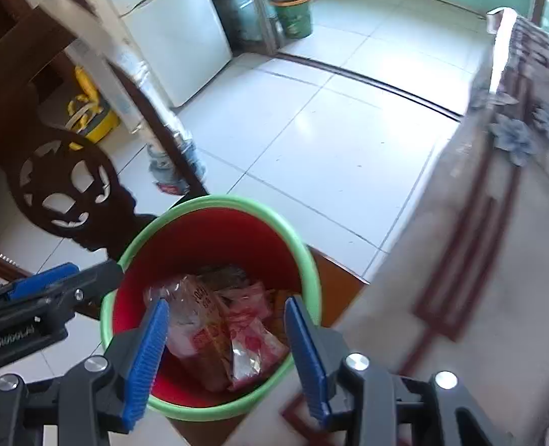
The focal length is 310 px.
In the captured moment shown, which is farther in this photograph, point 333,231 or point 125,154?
point 125,154

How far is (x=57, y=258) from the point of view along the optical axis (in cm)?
120.7

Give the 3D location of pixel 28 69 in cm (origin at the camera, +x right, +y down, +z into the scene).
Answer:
(-32.0, -21.2, 27.9)

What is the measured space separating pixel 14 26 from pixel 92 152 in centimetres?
23.8

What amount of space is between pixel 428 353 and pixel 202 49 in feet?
5.435

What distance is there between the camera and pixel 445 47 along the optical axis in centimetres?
141.4

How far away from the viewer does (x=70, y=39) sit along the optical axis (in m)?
0.300

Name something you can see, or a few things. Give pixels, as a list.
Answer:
- table (506, 262)

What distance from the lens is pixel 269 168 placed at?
1216 mm

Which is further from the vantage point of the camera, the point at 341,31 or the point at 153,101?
the point at 341,31

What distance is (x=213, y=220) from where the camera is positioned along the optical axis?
37.2cm

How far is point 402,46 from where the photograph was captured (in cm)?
145.8

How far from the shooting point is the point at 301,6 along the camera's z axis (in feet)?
4.750

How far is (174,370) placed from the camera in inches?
14.78

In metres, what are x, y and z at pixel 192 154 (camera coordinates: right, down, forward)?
(-0.154, -0.131, 0.568)

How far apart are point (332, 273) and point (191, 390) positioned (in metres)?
0.290

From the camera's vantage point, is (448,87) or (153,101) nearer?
(153,101)
